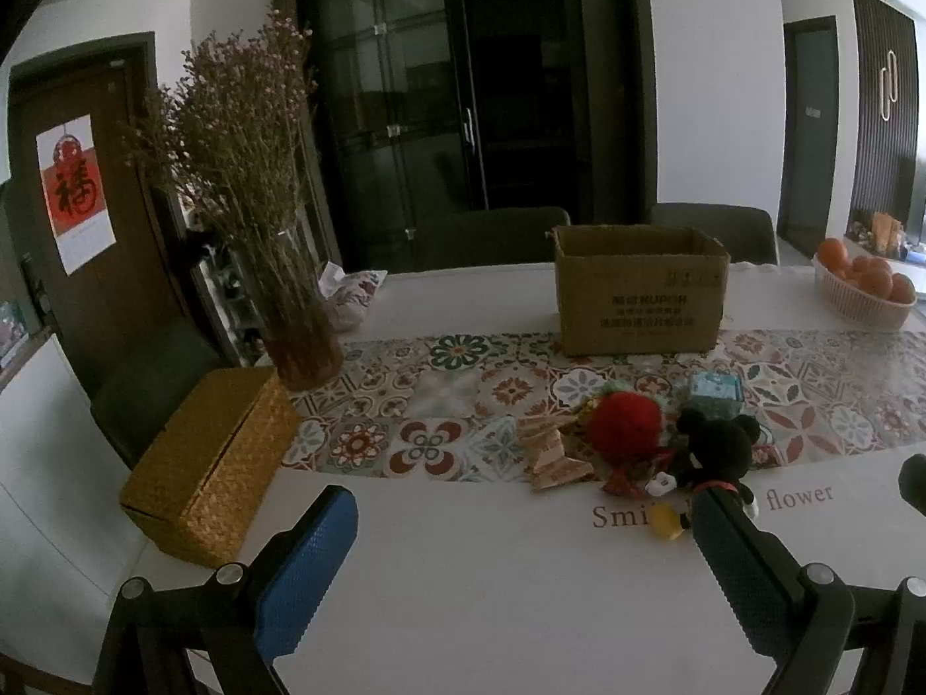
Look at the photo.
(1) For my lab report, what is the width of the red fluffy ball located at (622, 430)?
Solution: 0.07 meters
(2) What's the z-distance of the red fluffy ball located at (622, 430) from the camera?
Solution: 0.38 meters
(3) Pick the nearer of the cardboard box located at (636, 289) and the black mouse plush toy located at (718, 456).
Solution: The black mouse plush toy
